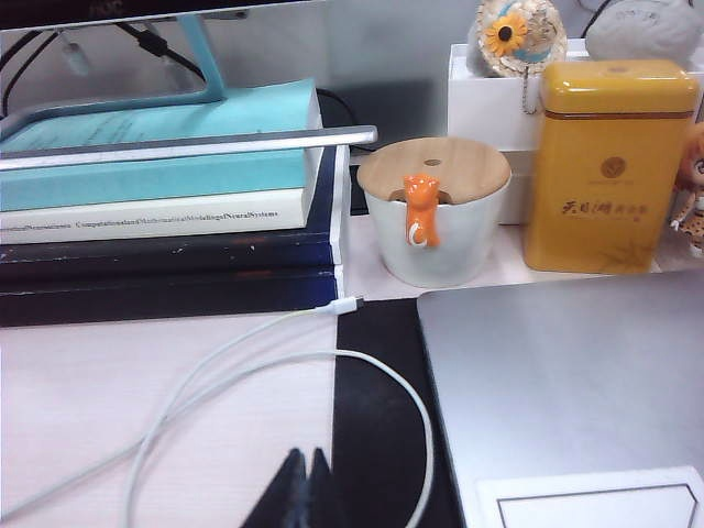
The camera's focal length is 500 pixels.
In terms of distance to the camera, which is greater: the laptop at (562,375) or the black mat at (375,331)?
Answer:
the black mat
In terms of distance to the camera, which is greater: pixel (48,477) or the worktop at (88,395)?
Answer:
the worktop at (88,395)
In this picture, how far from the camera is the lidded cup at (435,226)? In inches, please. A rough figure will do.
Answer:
about 12 in
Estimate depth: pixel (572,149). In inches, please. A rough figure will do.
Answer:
about 13 in
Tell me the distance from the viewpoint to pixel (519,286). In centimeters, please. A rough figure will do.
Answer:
about 32 cm
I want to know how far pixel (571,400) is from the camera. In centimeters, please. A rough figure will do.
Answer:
about 24 cm
